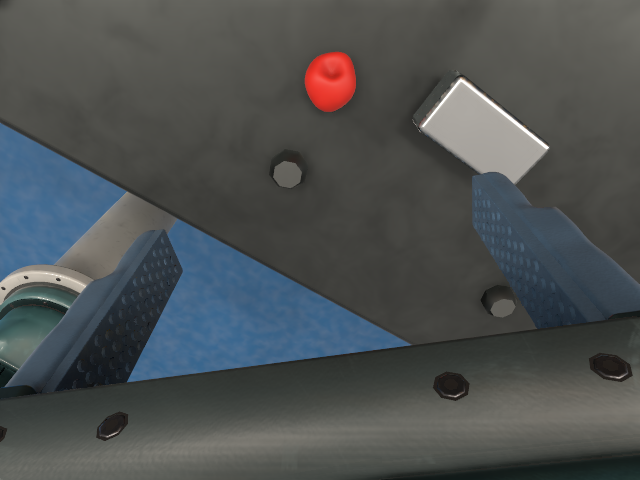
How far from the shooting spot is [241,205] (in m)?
0.495

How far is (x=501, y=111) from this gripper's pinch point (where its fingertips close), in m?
0.299

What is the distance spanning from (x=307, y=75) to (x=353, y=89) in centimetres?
4.5

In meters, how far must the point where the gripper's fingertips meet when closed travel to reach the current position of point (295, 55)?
0.312

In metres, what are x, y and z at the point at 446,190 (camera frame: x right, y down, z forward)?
(0.147, -0.057, 0.481)

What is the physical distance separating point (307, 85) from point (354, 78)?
0.147 feet

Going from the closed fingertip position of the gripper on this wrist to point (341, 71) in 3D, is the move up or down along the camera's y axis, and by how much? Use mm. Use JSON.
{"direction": "up", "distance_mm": 150}

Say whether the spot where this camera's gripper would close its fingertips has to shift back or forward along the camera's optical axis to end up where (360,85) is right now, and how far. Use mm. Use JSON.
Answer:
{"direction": "forward", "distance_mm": 270}

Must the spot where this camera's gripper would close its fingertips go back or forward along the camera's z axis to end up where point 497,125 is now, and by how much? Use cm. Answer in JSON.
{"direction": "forward", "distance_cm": 22.9}

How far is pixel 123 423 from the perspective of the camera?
0.062 m

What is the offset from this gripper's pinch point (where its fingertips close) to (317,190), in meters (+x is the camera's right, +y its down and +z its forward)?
(-0.002, -0.053, 0.330)

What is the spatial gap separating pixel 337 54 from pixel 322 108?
0.050m

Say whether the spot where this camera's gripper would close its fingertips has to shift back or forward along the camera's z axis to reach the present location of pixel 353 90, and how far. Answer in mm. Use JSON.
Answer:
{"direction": "forward", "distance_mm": 241}

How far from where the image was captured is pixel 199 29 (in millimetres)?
399

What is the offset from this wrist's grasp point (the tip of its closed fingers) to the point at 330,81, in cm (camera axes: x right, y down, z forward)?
(1.1, -13.9, 22.5)

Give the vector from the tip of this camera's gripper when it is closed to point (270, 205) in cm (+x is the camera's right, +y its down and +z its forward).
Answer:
(-5.8, -3.6, 34.1)

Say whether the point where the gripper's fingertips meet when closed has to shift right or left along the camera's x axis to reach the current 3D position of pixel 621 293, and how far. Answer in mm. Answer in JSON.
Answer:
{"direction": "right", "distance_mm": 61}

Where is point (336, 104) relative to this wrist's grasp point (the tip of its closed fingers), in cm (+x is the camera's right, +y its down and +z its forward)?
(1.7, -12.4, 24.3)

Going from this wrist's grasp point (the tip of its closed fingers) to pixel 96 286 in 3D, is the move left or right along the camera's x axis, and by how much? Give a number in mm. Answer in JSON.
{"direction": "left", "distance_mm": 66}

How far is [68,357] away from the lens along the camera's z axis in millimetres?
100
